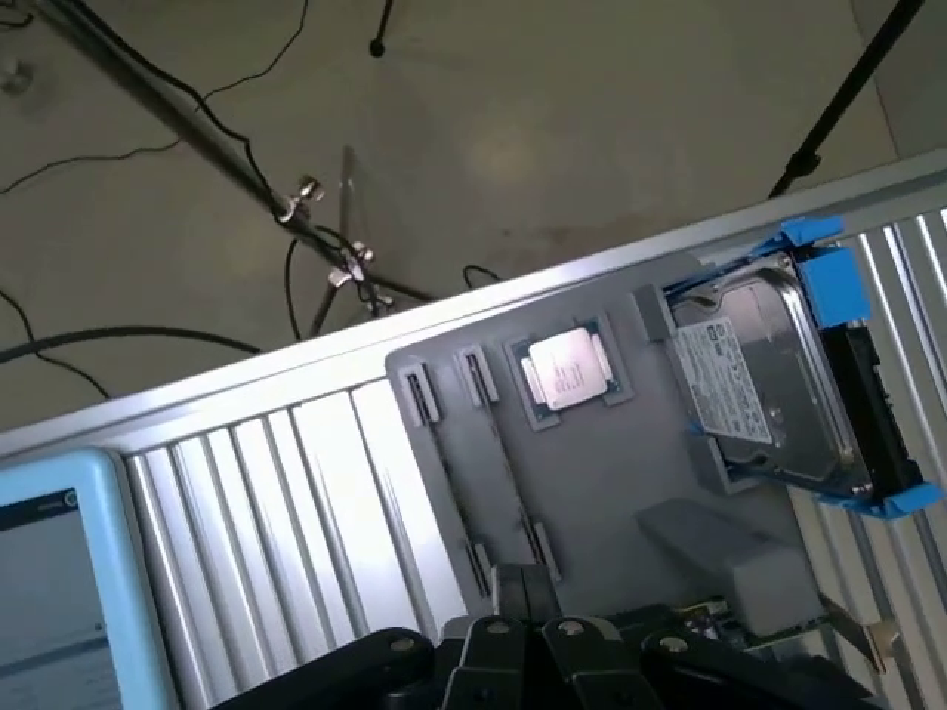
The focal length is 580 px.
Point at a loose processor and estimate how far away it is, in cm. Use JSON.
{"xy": [563, 369], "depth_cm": 34.8}
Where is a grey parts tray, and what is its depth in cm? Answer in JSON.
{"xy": [622, 460], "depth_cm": 35.9}
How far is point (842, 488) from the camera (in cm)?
22.8
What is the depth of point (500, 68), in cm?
126.1
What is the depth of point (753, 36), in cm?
127.7
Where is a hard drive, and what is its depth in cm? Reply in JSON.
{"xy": [747, 377], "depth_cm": 26.7}
